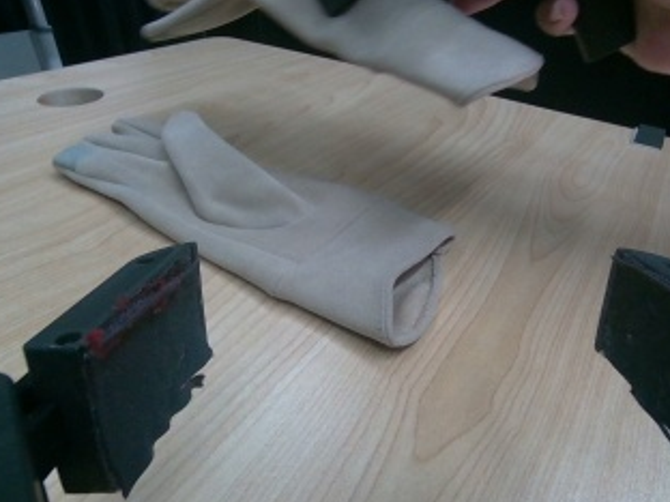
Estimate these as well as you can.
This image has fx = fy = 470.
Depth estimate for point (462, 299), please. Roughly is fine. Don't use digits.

Eight inches

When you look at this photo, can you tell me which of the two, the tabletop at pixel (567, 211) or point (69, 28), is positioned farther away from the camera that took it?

Point (69, 28)

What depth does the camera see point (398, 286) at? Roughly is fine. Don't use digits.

Eight inches

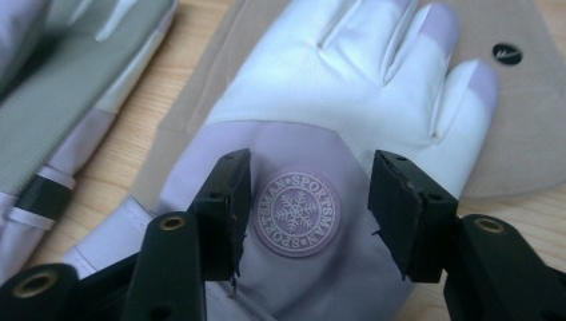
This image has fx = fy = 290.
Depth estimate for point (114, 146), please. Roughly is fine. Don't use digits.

Six inches

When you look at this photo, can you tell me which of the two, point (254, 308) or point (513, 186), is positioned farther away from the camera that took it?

Point (513, 186)

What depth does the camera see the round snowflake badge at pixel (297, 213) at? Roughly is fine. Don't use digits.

Four inches

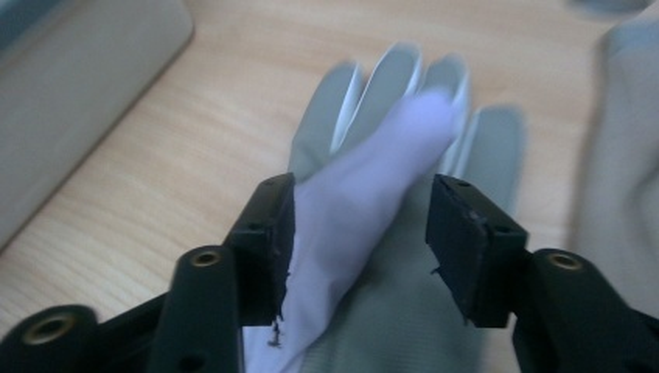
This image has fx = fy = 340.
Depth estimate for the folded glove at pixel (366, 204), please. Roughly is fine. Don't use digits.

Five inches

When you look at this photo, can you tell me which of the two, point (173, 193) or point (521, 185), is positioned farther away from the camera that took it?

Point (173, 193)

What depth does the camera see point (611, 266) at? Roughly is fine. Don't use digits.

Six inches

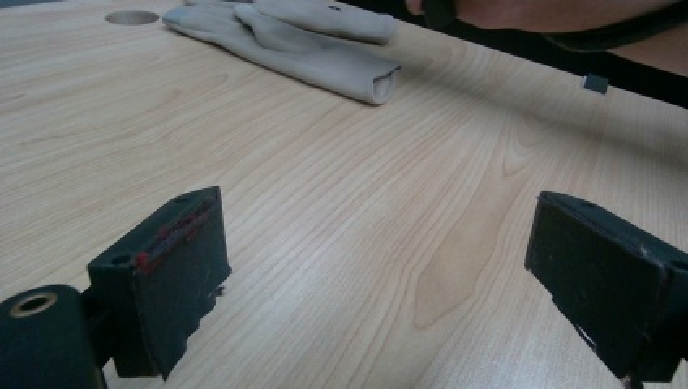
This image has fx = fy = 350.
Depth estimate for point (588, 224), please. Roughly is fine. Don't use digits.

Three inches

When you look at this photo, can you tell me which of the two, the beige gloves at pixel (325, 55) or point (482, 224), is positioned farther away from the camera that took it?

The beige gloves at pixel (325, 55)

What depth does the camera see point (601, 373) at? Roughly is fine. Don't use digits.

Five inches

